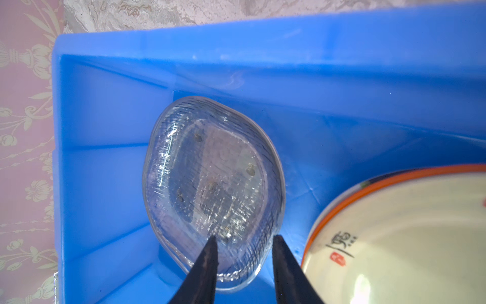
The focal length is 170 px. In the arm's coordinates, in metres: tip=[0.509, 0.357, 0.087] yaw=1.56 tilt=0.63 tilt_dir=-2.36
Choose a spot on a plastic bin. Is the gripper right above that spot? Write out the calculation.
Plastic bin: pixel (263, 39)
Spot straight below the gripper: (267, 219)
Gap right in the image ≈ 0.024 m (as if seen from straight overhead; perspective puts the point's pixel left of the landing spot)
Gap up in the image ≈ 0.082 m
Image right, in the arm's axes = (cos(yaw), sin(yaw)) = (cos(1.56), sin(1.56)) = (0.011, 1.000)
Image up, in the arm's axes = (-sin(yaw), cos(yaw)) = (-1.000, 0.011)
Move = gap right * image right + gap up * image up = 0.024 * (0.011, 1.000) + 0.082 * (-1.000, 0.011) = (-0.082, 0.025) m
Target = tip + move = (0.509, 0.357) + (-0.082, 0.025) = (0.427, 0.382) m
Distance to move = sqrt((-0.082)^2 + 0.025^2) = 0.086 m
Lined up (within 0.02 m)? 0.086 >= 0.02, so no
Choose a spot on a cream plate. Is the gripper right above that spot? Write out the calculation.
Cream plate: pixel (408, 236)
Spot straight below the gripper: (267, 219)
Gap right in the image ≈ 0.079 m
Gap up in the image ≈ 0.009 m (as if seen from straight overhead; perspective puts the point's pixel below the landing spot)
Image right, in the arm's axes = (cos(yaw), sin(yaw)) = (cos(1.56), sin(1.56)) = (0.011, 1.000)
Image up, in the arm's axes = (-sin(yaw), cos(yaw)) = (-1.000, 0.011)
Move = gap right * image right + gap up * image up = 0.079 * (0.011, 1.000) + 0.009 * (-1.000, 0.011) = (-0.008, 0.079) m
Target = tip + move = (0.509, 0.357) + (-0.008, 0.079) = (0.501, 0.436) m
Distance to move = sqrt((-0.008)^2 + 0.079^2) = 0.079 m
Lined up (within 0.02 m)? 0.079 >= 0.02, so no
